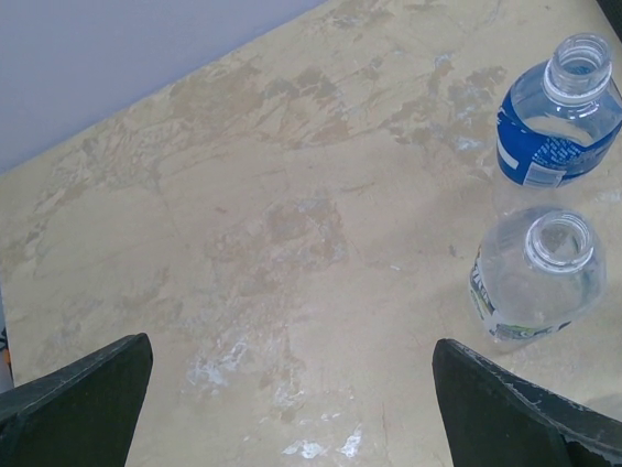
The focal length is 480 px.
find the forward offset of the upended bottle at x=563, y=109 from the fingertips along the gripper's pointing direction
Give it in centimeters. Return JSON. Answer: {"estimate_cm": 15.3}
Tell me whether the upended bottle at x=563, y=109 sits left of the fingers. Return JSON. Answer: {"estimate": false}
